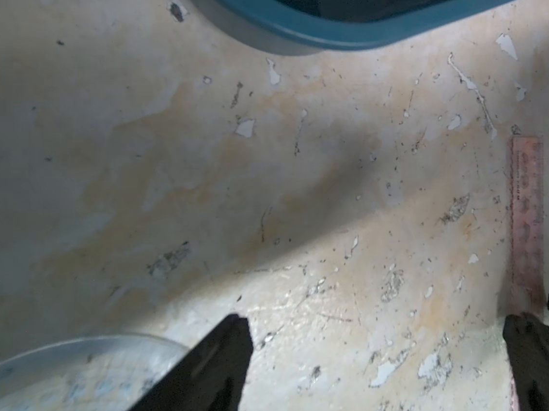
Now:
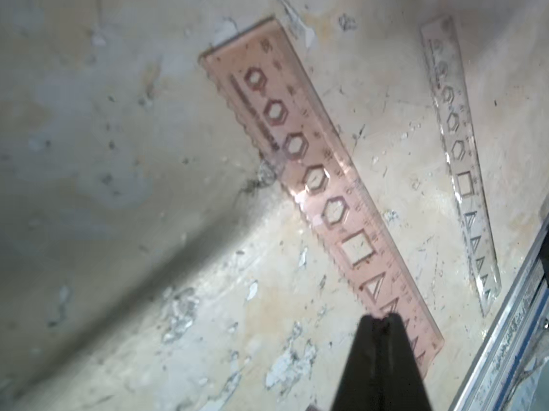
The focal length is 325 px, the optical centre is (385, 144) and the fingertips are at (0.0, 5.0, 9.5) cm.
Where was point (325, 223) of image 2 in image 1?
[477, 263]
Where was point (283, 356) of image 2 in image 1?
[432, 356]
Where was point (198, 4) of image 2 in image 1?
[447, 104]
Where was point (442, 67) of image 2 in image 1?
out of view
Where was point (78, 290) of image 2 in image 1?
[360, 243]
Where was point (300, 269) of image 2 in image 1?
[456, 292]
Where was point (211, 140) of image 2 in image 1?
[434, 180]
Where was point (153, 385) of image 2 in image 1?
[369, 327]
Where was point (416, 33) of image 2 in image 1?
out of view
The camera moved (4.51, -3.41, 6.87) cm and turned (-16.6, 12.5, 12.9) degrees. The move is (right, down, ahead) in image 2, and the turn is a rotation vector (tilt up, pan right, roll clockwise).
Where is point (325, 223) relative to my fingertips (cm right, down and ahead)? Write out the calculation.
Match in image 1: (477, 263)
Lens distortion: small
With the camera's turn undone = (477, 263) rotated by (16.6, -12.5, -12.9) degrees = (413, 148)
Parallax in x = 413 − 325 = 88 px
Pixels from centre = 413 − 385 = 28 px
Depth = (focal length × move right − pixels from centre × move ahead) / parallax = (325 × 4.51 − 28 × 6.87) / 88 = (1465.75 − 192.36) / 88 = 1273.39 / 88 = 14.5 cm
Right of the camera ≈ -2.7 cm
Down from the camera ≈ 3.3 cm
From the fingertips = (right, down, depth) − fingertips = (-2.7, 3.3, 14.5) − (0.0, 5.0, 9.5) = (-2.7, -1.7, 5.0) cm
Between the fingers? no
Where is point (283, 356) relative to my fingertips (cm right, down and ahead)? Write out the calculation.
Match in image 1: (432, 356)
Lens distortion: small
With the camera's turn undone = (432, 356) rotated by (16.6, -12.5, -12.9) degrees = (389, 233)
Parallax in y = 233 − 356 = -123 px
Pixels from centre = 233 − 144 = 89 px
Depth = (focal length × move down − pixels from centre × move ahead) / parallax = (325 × (-3.41) − 89 × 6.87) / (-123) = (-1108.25 − 611.43) / (-123) = -1719.68 / (-123) = 14.0 cm
Right of the camera ≈ -4.4 cm
Down from the camera ≈ 8.6 cm
From the fingertips = (right, down, depth) − fingertips = (-4.4, 8.6, 14.0) − (0.0, 5.0, 9.5) = (-4.4, 3.6, 4.5) cm
Between the fingers? no
